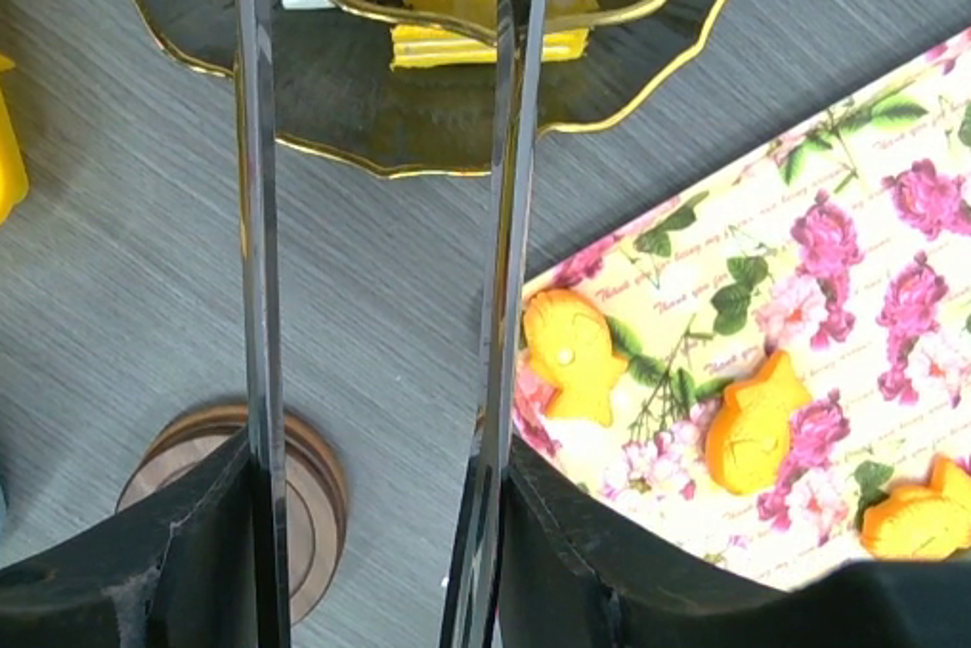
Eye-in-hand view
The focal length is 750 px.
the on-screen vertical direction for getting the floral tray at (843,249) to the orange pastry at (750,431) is down
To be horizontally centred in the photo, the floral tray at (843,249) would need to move left.
